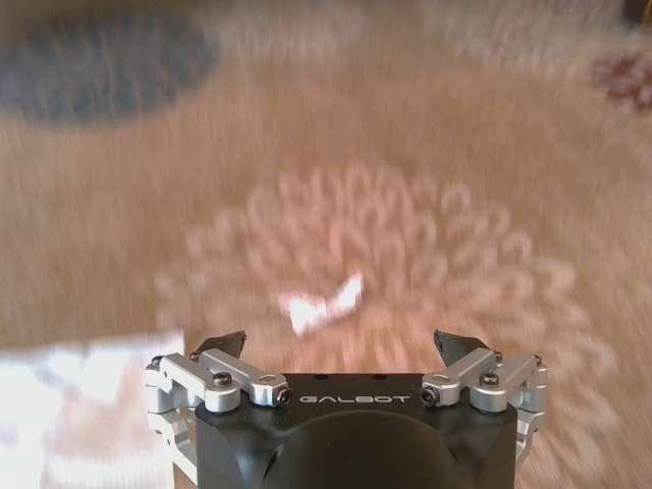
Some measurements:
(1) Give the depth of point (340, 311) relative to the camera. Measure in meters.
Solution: 0.415
